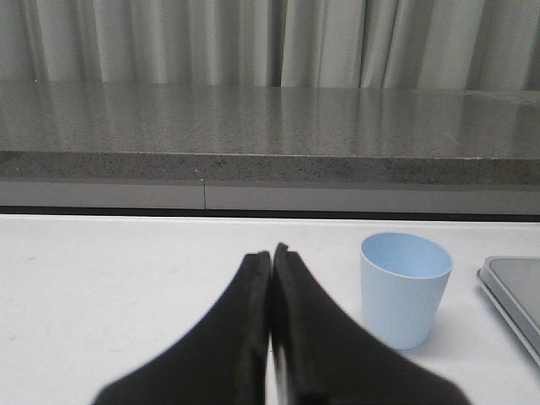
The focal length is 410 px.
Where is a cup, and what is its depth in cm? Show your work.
Position in the image: (403, 289)
Edges: (406, 233), (406, 349)
Apparent span = 349 - 233 = 116 px
Real span: about 10.3 cm
Distance from the camera = focal length * real span / apparent span = 410 * 10.3 / 116 = 36.4 cm
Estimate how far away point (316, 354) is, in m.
0.07
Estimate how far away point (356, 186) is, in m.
0.58
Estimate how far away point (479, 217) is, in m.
0.61
